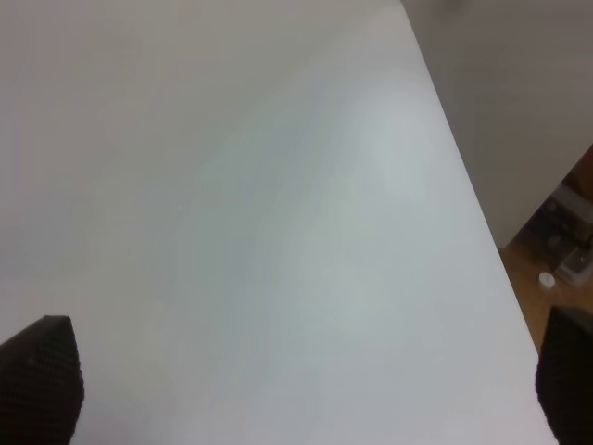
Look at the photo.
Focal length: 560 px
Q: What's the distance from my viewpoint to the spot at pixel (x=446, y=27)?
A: About 67.5 centimeters.
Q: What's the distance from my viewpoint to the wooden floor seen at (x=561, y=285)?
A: About 158.6 centimeters.
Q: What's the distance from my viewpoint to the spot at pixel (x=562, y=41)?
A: About 70.8 centimeters.
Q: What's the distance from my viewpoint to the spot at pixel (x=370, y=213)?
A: About 41.0 centimeters.
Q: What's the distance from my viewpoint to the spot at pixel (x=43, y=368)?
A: About 10.4 centimeters.
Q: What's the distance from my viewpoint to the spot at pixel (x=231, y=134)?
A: About 44.0 centimeters.
